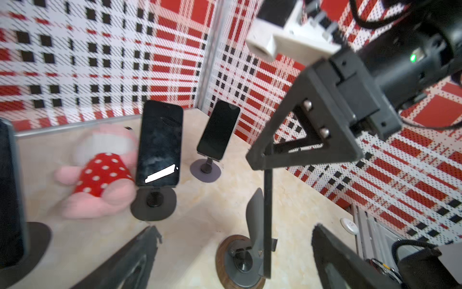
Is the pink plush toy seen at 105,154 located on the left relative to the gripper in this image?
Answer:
Yes
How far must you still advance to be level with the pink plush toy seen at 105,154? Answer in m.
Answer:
0.191 metres
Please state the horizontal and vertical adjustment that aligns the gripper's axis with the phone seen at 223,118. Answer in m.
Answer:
0.022 metres left / 0.049 metres down
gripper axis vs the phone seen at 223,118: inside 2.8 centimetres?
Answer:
No
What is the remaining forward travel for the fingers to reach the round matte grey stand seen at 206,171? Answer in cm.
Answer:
29.8 centimetres
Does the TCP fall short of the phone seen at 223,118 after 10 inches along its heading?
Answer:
Yes
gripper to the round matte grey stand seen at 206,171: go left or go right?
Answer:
Left
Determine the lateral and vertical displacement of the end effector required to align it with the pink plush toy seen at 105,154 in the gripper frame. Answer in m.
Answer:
0.228 metres left / 0.060 metres down
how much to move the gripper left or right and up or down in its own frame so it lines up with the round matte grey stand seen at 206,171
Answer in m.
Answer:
0.072 metres left / 0.171 metres down
